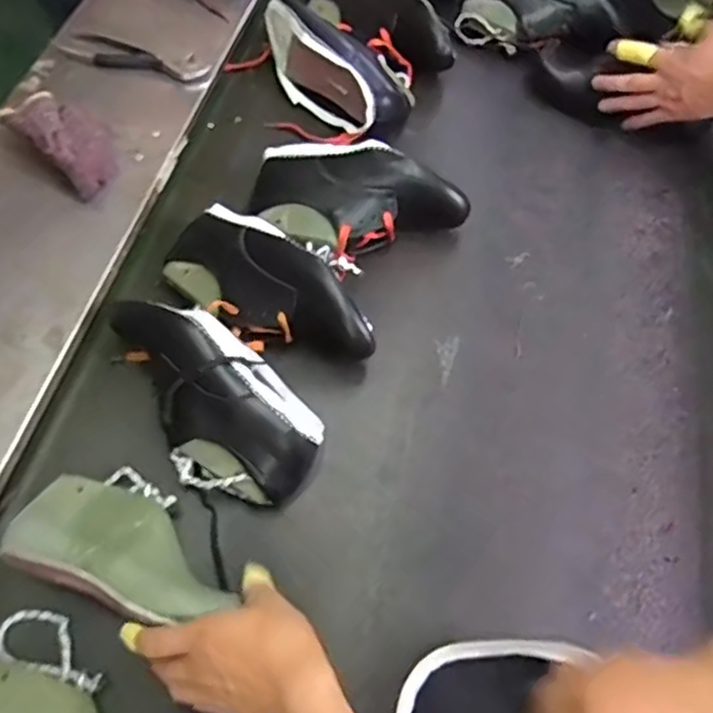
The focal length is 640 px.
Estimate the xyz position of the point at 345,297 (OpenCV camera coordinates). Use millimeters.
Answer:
(-11, -58, 634)

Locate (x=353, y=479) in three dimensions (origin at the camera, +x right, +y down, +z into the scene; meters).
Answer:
(-0.002, 0.120, 0.624)

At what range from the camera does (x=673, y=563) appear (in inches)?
23.78

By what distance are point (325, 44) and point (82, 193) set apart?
35.0cm

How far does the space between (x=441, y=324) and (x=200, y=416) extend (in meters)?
0.285

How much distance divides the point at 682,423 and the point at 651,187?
33.0cm

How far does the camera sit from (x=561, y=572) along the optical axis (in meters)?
0.597

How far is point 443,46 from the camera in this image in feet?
2.782

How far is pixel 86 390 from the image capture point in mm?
644

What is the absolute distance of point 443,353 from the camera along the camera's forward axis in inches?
27.28

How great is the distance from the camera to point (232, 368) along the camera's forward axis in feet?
1.930

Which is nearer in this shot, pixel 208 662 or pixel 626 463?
pixel 208 662

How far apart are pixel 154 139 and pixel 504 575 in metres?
0.627

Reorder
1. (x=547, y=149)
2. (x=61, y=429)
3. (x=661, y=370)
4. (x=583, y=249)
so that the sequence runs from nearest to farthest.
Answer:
(x=61, y=429)
(x=661, y=370)
(x=583, y=249)
(x=547, y=149)

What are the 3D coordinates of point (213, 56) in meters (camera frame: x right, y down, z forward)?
(-0.193, -0.405, 0.860)

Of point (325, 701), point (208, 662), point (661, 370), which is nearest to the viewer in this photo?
point (325, 701)

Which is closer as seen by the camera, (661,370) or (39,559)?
(39,559)

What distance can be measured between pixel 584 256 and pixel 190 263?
465mm

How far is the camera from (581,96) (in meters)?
0.867

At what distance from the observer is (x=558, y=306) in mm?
734

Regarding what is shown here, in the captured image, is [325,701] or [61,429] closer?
[325,701]

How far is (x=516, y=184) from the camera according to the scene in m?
0.826

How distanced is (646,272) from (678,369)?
0.128 metres
